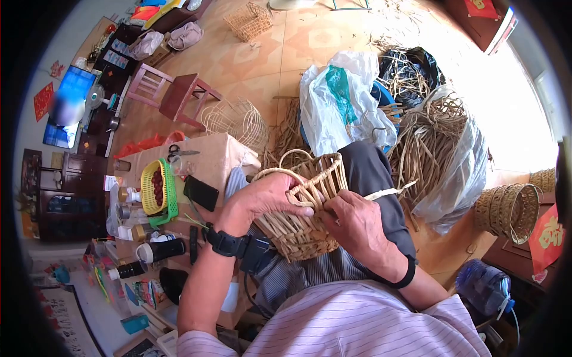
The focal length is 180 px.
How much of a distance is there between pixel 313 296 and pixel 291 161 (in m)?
0.690

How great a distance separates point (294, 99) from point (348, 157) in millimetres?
691

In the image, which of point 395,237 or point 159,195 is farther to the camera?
point 159,195

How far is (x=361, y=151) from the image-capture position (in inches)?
16.06

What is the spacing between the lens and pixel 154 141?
0.969 meters

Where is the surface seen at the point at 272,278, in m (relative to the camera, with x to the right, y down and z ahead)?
(-0.045, 0.243, 0.420)

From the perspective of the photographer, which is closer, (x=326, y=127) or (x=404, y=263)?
(x=404, y=263)

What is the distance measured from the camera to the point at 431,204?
0.618 metres

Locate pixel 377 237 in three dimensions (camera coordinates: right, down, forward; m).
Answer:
(0.143, 0.090, 0.267)

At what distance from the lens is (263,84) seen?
3.338 feet

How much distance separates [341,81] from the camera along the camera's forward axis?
67.6 cm

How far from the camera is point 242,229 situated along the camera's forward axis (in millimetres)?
276

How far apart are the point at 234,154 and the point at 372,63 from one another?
2.351ft

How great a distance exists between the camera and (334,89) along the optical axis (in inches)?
27.33

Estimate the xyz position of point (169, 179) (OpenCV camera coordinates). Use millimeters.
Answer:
(-448, -11, 569)

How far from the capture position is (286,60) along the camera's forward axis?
997 mm

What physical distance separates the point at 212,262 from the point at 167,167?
49.8cm

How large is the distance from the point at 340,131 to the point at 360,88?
0.715ft

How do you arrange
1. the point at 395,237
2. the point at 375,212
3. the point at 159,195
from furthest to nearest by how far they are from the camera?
the point at 159,195 → the point at 395,237 → the point at 375,212

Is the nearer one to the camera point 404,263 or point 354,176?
point 404,263

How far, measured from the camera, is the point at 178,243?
55.0cm

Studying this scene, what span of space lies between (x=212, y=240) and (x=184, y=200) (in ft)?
1.392

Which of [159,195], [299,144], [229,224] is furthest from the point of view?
[299,144]
